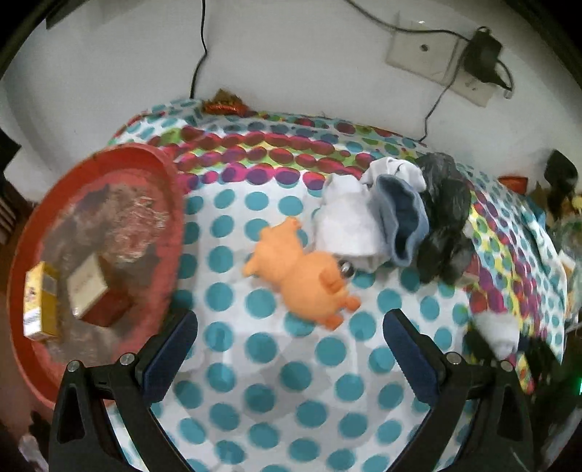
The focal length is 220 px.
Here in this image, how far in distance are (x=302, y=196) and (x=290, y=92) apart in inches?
7.41

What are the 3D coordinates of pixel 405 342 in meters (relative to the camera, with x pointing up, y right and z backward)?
(-0.041, 0.049, -0.080)

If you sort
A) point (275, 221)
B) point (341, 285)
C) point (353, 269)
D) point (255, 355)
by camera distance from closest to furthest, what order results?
point (341, 285) < point (255, 355) < point (353, 269) < point (275, 221)

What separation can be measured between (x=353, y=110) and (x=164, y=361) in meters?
0.362

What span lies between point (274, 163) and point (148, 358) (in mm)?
232

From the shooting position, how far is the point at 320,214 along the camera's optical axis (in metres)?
0.180

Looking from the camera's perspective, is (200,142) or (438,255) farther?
(200,142)

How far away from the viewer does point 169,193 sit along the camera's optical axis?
216 mm

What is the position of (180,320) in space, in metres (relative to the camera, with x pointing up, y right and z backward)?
(-0.033, -0.049, -0.088)

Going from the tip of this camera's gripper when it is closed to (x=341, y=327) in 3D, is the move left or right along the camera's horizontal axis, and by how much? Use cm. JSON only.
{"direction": "right", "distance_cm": 4.1}

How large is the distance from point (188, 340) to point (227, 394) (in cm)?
8.4

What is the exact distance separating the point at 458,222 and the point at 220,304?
0.212 metres

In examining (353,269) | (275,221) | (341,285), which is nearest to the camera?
(341,285)

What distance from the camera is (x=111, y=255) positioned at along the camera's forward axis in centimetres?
18.3

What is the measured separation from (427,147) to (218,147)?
1.059 feet

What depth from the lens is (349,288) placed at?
0.604ft

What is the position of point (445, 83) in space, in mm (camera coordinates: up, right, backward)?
(227, 216, -191)

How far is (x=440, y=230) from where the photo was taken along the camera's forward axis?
0.149 m

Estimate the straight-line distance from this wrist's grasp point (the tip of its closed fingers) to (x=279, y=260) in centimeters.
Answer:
3.0

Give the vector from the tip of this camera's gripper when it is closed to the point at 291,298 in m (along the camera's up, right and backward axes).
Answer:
(0.002, 0.001, -0.011)

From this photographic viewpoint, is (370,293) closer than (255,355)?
No

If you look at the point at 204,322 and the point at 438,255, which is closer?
the point at 438,255

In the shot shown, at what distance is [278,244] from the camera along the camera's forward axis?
147 mm

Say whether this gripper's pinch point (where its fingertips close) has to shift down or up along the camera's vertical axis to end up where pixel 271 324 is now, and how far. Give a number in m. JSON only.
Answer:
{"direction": "down", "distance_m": 0.026}

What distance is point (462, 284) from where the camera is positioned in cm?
17.8

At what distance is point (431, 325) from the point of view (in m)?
0.169

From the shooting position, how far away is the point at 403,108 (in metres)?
0.256
